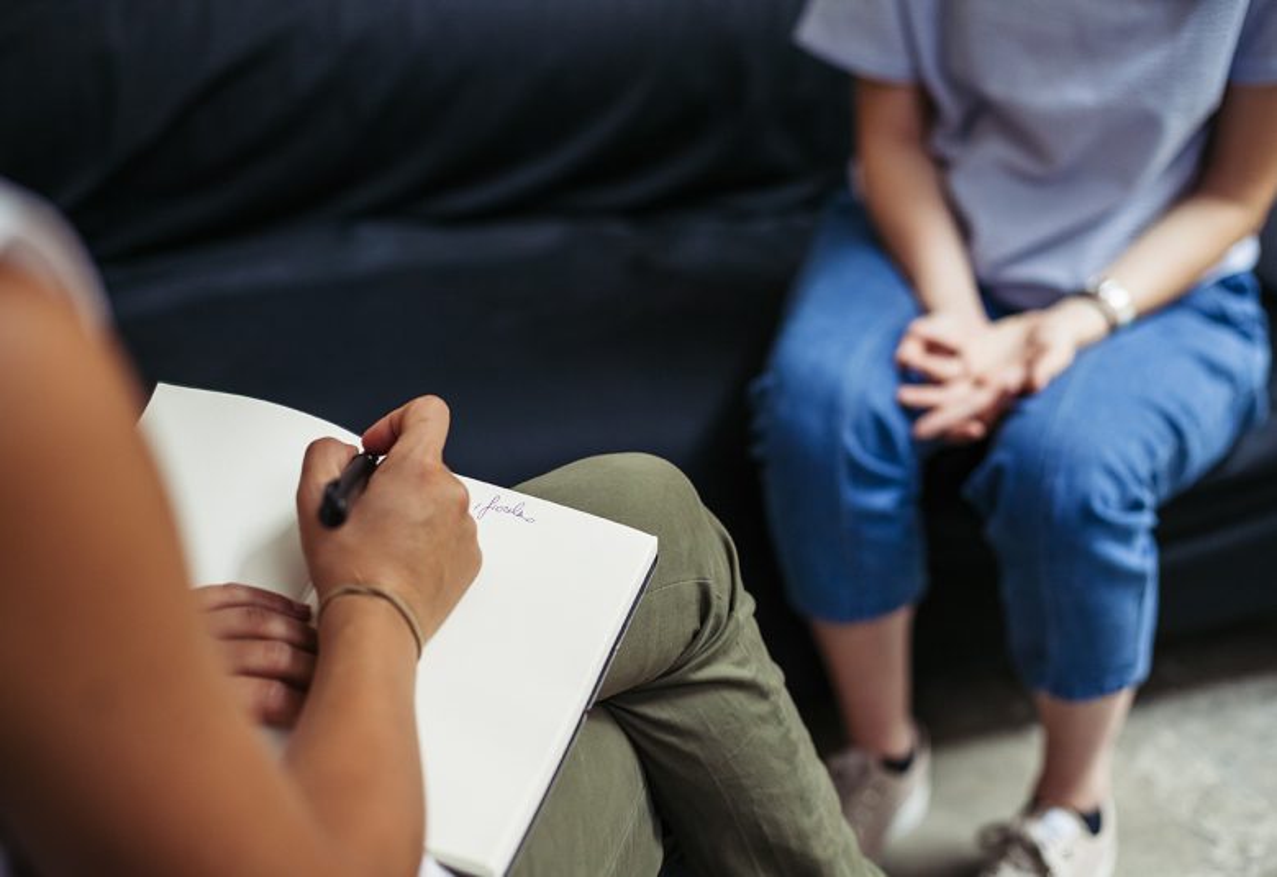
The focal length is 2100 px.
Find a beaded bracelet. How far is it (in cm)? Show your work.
Location: (387, 599)
Edges: (336, 587), (425, 636)
Apparent size = √((425 - 336)² + (636 - 587)²) = 102 px
True size ≈ 5.5 cm
Distance from the camera = focal length × true size / apparent size = 2100 × 5.5 / 102 = 113.2 cm
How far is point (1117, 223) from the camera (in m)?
1.692
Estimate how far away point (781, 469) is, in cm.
165.5
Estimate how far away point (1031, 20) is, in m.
1.651
